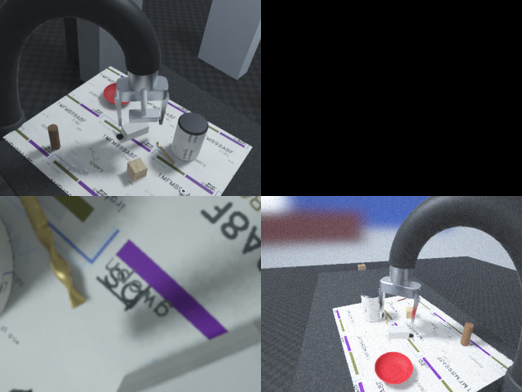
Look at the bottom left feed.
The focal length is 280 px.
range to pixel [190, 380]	0.101 m
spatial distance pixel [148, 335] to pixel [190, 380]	0.035 m
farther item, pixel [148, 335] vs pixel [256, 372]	pixel [148, 335]
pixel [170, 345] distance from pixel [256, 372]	0.045 m
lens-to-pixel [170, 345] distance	0.129 m
